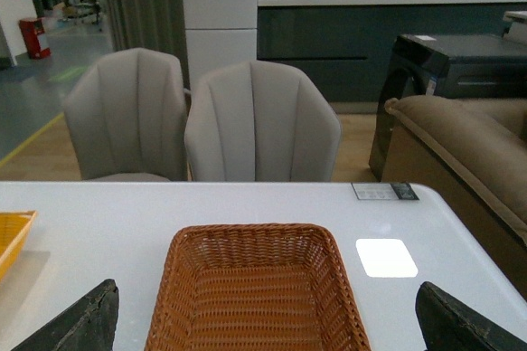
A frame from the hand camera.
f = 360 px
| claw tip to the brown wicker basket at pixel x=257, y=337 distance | 15 inches |
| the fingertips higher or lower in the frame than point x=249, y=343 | higher |
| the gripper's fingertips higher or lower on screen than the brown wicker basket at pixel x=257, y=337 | higher |
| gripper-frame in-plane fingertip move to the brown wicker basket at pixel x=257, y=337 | right: 1 inch, then down: 12 inches |
